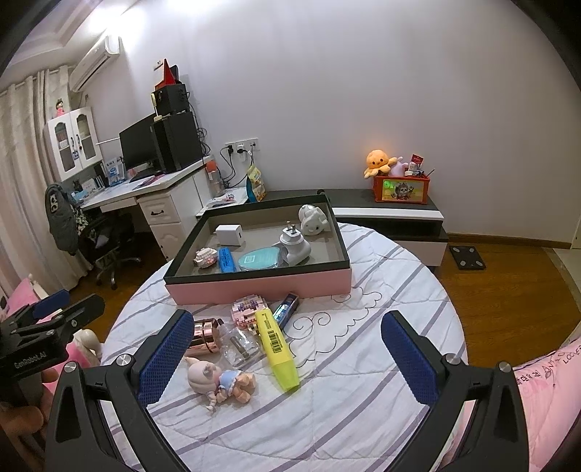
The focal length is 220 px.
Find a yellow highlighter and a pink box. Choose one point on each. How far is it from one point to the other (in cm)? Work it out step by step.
Yellow highlighter: pixel (277, 349), depth ≈ 23.5 cm
Pink box: pixel (254, 287), depth ≈ 31.1 cm
Difference in the image plane ≈ 6.8 cm
Depth difference = 31.1 - 23.5 = 7.6 cm
Straight-line distance = sqrt(difference in the image plane^2 + depth difference^2) = sqrt(6.8^2 + 7.6^2) = 10.2 cm
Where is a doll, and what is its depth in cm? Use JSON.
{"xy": [222, 379], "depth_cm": 20.9}
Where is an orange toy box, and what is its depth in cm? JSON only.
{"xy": [401, 189], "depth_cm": 112.6}
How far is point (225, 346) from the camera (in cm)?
26.1
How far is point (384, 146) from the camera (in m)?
1.201
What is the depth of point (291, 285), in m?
0.307
